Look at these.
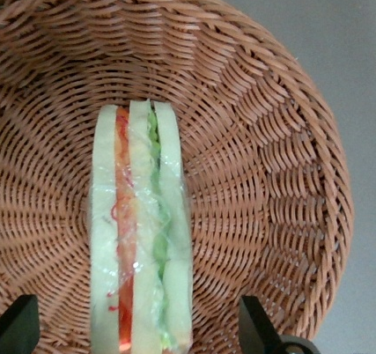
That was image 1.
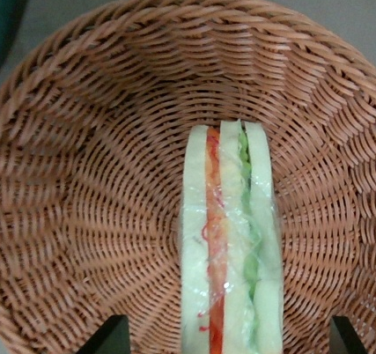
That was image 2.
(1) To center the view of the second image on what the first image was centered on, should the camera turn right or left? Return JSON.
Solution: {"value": "right"}
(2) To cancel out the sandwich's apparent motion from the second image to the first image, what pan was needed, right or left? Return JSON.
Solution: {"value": "left"}
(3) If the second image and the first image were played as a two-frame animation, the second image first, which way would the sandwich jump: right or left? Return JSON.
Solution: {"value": "left"}
